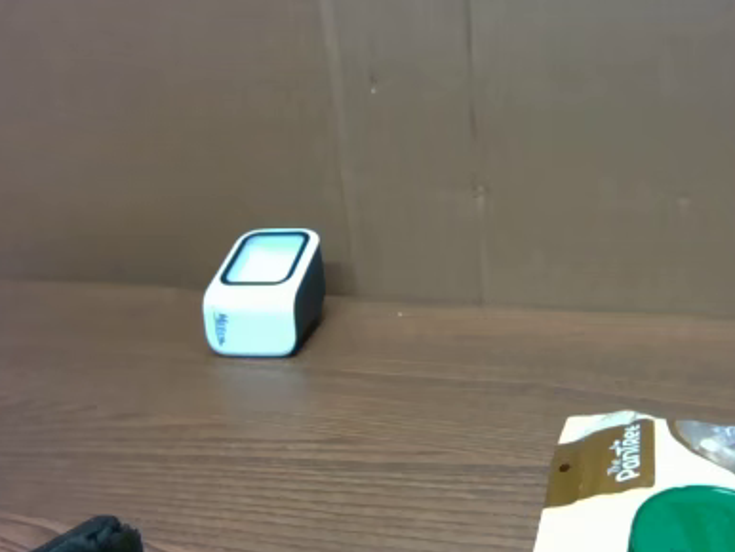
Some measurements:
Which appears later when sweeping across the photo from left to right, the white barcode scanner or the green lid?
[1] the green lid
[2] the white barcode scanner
1
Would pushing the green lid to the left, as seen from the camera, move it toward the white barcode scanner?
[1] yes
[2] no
1
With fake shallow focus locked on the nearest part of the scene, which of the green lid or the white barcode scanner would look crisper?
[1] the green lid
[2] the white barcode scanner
1
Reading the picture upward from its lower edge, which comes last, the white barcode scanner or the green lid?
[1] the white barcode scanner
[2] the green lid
1
